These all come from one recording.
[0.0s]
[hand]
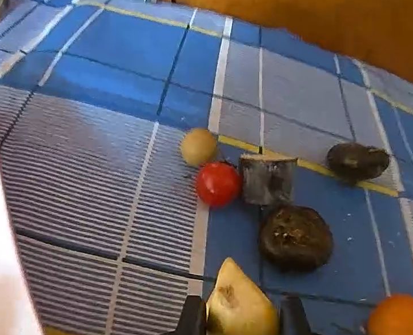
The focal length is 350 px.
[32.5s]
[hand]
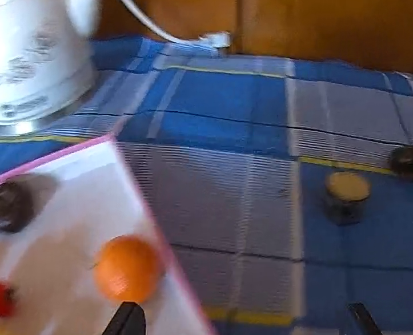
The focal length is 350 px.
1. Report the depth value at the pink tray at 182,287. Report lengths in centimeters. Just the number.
18.6
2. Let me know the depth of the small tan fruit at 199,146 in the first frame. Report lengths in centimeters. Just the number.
22.0
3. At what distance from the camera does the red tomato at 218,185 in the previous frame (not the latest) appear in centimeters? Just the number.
20.1
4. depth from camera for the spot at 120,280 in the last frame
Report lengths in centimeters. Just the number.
18.3
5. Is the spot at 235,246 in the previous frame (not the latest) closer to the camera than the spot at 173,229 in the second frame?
yes
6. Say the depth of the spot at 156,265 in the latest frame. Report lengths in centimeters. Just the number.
19.2
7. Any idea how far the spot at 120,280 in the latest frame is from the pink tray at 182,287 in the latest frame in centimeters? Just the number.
3.4
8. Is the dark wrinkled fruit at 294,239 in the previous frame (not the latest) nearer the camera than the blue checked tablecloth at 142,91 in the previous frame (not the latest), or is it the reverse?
dark wrinkled fruit
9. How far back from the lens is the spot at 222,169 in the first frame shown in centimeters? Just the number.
20.4
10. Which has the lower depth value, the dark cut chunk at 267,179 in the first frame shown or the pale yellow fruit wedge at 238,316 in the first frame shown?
pale yellow fruit wedge
